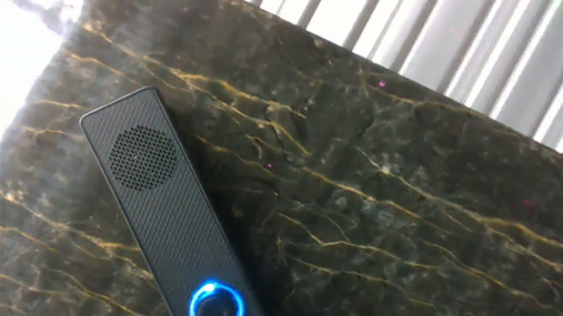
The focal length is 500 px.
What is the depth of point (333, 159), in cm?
39.4
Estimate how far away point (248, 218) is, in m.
0.396
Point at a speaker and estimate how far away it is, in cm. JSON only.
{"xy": [129, 131], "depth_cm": 33.9}
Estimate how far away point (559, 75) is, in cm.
39.3
